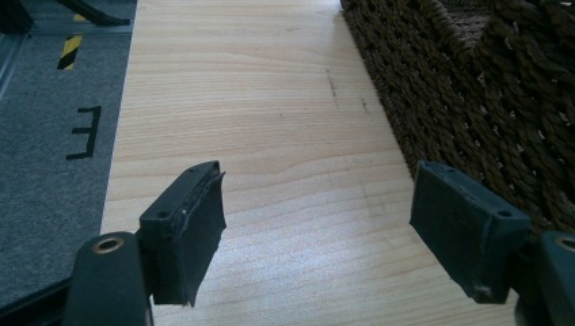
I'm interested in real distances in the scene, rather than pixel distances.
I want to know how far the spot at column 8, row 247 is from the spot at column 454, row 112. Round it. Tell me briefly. My estimate is 99 centimeters.
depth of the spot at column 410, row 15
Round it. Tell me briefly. Approximately 18 centimeters.
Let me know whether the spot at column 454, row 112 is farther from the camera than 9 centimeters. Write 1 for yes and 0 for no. 1
